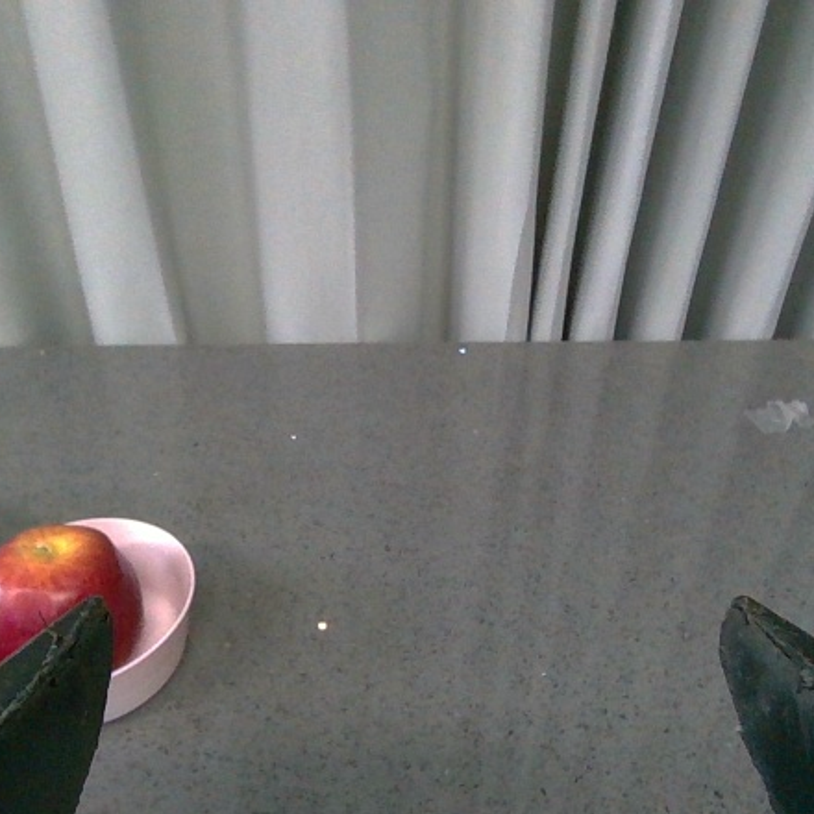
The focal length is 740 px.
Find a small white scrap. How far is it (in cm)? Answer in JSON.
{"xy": [776, 417], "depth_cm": 60.7}
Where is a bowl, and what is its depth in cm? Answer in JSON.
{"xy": [160, 559], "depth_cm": 42.0}
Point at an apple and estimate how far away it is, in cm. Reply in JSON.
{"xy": [56, 565], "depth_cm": 35.0}
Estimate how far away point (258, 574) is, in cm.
45.1
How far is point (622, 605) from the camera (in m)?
0.425
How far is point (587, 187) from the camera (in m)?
0.636
